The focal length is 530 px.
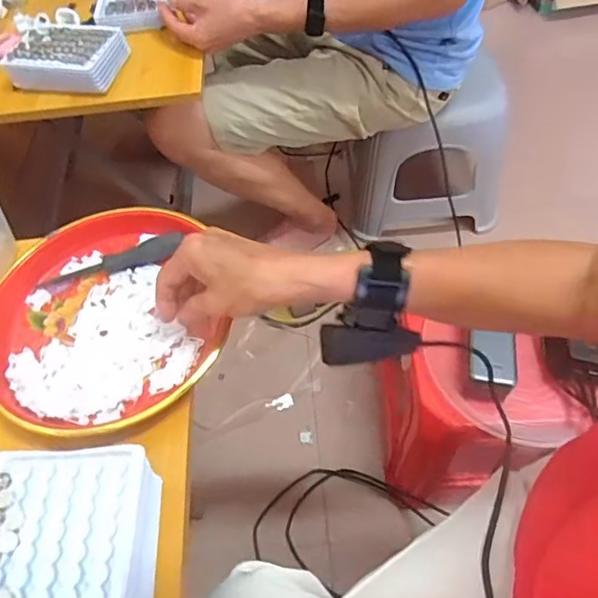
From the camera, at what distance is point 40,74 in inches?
25.29

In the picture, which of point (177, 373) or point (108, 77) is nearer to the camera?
point (177, 373)

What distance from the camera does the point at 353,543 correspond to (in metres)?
0.826

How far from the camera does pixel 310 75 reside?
0.759 metres

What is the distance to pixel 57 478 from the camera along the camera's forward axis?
13.48 inches

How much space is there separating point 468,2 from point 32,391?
695 millimetres

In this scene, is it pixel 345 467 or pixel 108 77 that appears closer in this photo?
pixel 108 77

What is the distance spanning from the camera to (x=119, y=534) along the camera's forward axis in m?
0.322

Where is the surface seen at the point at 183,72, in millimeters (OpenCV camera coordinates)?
(-155, -303, 681)

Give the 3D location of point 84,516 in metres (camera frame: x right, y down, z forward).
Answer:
(-0.129, 0.130, 0.329)

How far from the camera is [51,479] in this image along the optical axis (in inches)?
13.45

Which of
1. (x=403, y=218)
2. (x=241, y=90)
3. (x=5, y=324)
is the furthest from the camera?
(x=403, y=218)

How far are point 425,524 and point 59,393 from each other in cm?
60.1

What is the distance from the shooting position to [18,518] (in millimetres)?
327

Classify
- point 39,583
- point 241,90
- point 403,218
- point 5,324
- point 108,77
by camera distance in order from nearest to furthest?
1. point 39,583
2. point 5,324
3. point 108,77
4. point 241,90
5. point 403,218

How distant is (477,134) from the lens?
0.933m

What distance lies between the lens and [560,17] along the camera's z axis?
153.0 centimetres

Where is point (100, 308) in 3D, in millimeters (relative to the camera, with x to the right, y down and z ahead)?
(-179, 8, 477)

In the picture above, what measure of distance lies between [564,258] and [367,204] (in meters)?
0.745

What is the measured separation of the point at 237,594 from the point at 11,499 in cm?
20.3

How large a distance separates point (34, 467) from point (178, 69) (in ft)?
1.765

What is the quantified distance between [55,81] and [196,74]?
179 mm
